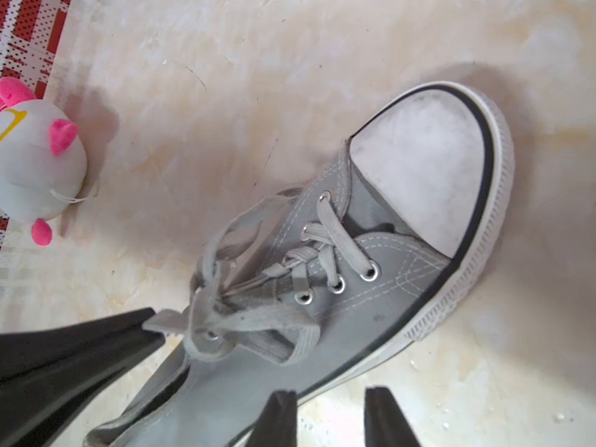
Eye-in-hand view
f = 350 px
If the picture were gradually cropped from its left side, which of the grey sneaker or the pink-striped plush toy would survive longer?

the grey sneaker

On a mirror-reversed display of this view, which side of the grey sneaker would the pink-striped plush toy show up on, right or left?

right

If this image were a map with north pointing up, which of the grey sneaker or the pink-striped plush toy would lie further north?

the pink-striped plush toy

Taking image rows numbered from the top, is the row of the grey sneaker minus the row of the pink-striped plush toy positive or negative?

positive

